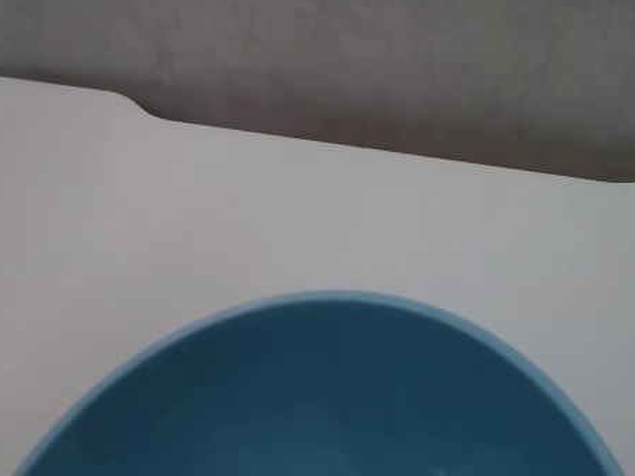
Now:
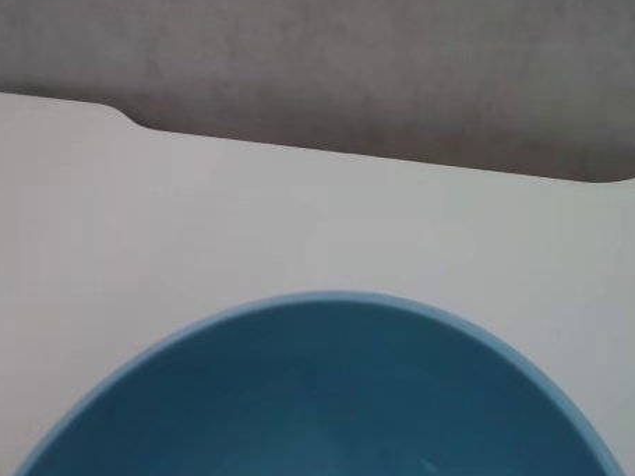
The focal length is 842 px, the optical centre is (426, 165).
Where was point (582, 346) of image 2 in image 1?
[602, 356]
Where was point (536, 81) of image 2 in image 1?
[556, 78]
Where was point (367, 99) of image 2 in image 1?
[382, 93]
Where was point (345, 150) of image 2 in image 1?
[358, 142]
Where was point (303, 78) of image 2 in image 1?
[317, 70]
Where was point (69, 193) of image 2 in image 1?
[79, 185]
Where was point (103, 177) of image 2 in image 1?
[114, 169]
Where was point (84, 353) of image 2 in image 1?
[96, 355]
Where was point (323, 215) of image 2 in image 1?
[337, 213]
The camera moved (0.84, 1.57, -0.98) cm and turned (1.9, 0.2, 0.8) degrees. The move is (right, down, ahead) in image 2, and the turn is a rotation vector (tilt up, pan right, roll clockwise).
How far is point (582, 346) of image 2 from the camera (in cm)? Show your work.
Match in image 1: (602, 356)
Lens distortion: small
With the camera's turn undone = (602, 356) rotated by (-1.9, -0.2, -0.8) degrees = (603, 383)
Shift in y = 383 - 346 = 37 px
Pixels from centre = 383 - 165 = 218 px
Depth = (focal length * move down - pixels from centre * move ahead) / shift = (842 * 1.57 - 218 * (-0.98)) / 37 = (1321.94 - (-213.64)) / 37 = 1535.58 / 37 = 41.5 cm
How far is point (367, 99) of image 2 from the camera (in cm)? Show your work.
Match in image 1: (382, 93)
Lens distortion: small
With the camera's turn undone = (382, 93) rotated by (-1.9, -0.2, -0.8) degrees = (378, 122)
Shift in y = 122 - 99 = 23 px
Pixels from centre = 122 - 165 = -43 px
Depth = (focal length * move down - pixels from centre * move ahead) / shift = (842 * 1.57 - (-43) * (-0.98)) / 23 = (1321.94 - 42.14) / 23 = 1279.8 / 23 = 55.6 cm
